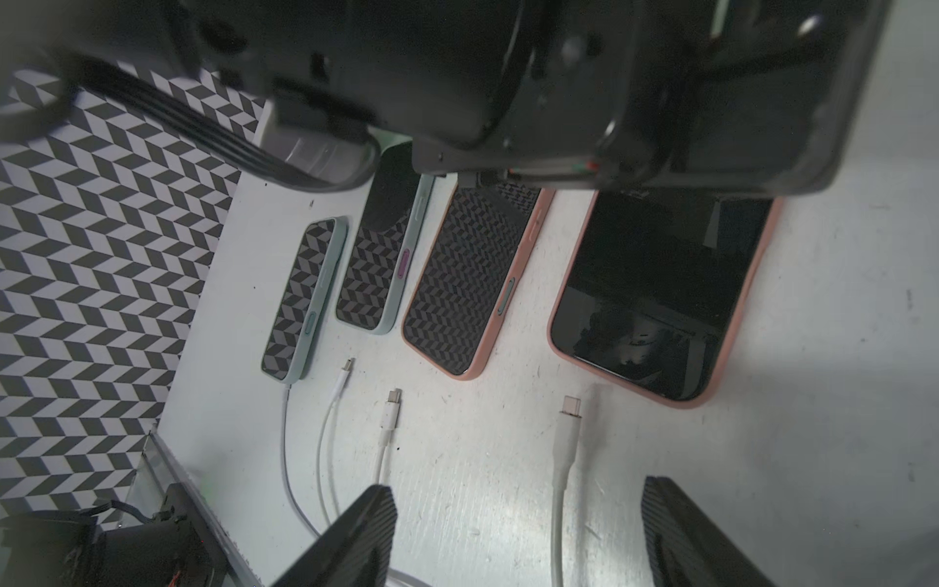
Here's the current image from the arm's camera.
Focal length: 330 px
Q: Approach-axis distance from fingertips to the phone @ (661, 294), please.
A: about 2.3 in
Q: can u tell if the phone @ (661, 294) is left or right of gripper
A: right
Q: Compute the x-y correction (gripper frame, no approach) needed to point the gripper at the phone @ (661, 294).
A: 2.7 in right, then 1.2 in up
